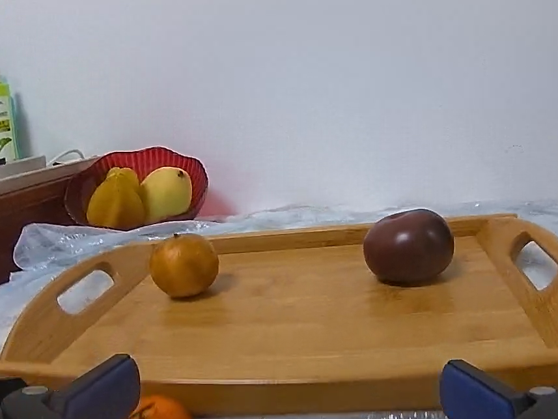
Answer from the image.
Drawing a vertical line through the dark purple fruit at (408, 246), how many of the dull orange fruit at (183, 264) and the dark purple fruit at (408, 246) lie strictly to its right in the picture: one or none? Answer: None
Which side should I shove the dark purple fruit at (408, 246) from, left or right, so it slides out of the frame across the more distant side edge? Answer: Right
